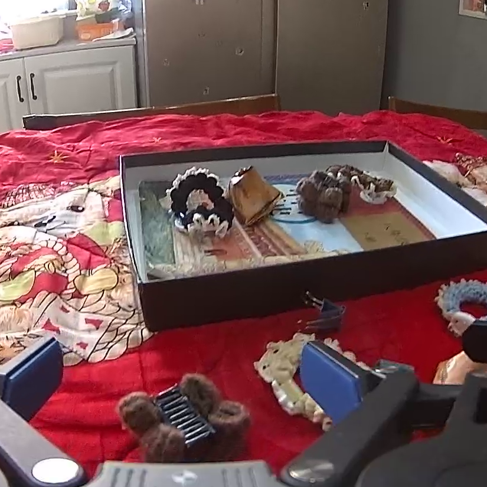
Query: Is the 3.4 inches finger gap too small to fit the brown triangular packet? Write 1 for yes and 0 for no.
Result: 0
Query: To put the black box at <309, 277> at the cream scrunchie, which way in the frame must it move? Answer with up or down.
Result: down
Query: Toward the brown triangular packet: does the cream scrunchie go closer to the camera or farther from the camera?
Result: farther
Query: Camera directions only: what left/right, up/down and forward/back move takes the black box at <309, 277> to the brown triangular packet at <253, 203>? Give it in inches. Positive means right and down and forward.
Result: (-0.8, -2.2, 4.1)
